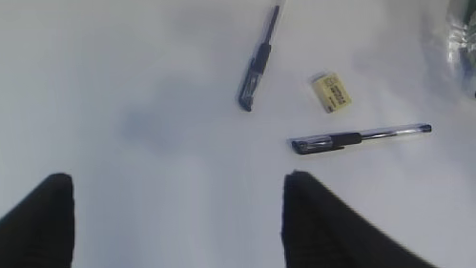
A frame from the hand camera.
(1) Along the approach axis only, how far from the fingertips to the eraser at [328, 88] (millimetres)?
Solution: 298 mm.
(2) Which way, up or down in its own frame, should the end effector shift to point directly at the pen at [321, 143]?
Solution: Down.
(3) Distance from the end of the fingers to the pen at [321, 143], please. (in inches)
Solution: 12.6 in.
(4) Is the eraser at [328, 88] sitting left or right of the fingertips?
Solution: Right.
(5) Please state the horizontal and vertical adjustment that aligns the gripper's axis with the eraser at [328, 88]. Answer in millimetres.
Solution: Right 139 mm, down 87 mm.
